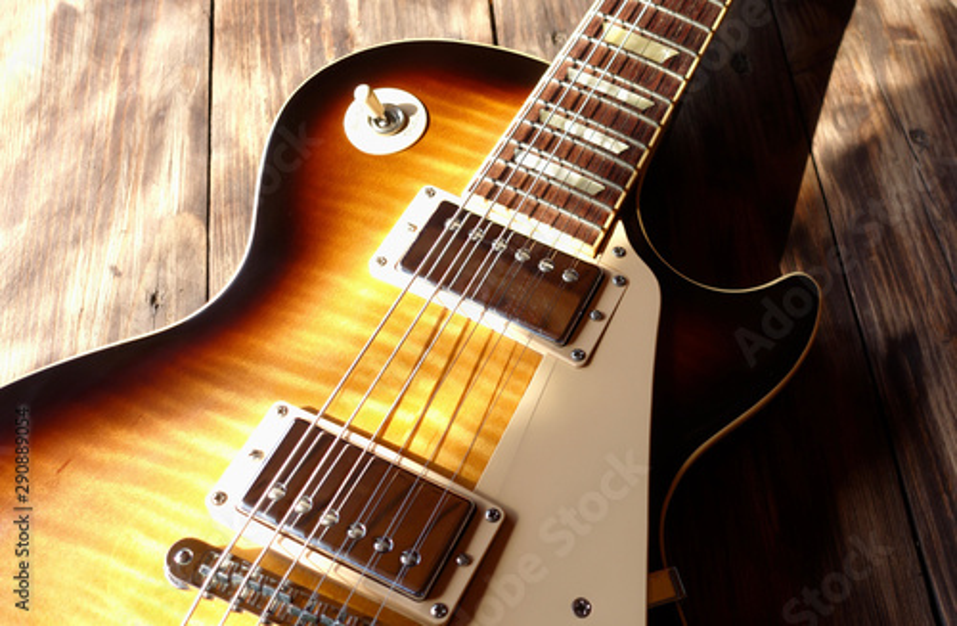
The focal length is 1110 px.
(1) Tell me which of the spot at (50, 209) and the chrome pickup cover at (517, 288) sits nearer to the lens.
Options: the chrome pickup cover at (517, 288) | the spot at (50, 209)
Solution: the chrome pickup cover at (517, 288)
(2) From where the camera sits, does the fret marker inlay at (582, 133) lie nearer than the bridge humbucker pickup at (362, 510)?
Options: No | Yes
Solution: No
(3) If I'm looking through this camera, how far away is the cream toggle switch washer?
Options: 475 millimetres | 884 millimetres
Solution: 475 millimetres
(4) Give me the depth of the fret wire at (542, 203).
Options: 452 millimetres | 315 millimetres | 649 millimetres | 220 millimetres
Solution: 452 millimetres
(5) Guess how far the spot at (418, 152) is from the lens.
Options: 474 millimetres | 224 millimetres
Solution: 474 millimetres
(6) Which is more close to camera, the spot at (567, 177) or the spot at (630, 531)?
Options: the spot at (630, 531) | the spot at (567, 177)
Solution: the spot at (630, 531)
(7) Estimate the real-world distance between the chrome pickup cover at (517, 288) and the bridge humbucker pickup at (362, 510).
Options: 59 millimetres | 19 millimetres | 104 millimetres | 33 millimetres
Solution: 104 millimetres
